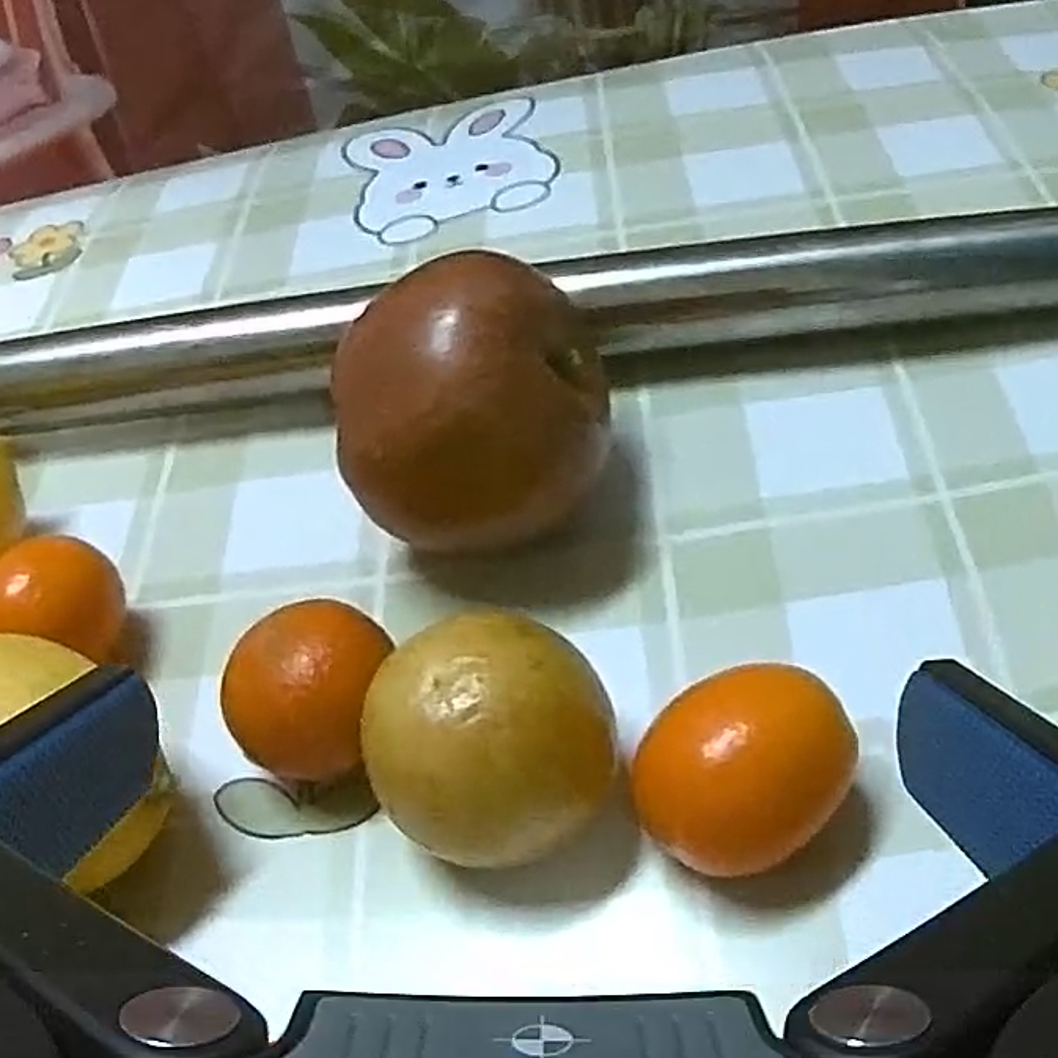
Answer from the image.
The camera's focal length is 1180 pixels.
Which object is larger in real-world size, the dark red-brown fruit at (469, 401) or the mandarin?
dark red-brown fruit
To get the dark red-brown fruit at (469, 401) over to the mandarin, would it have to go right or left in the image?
right
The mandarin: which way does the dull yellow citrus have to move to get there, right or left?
right
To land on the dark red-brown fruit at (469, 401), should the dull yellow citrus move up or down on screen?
up
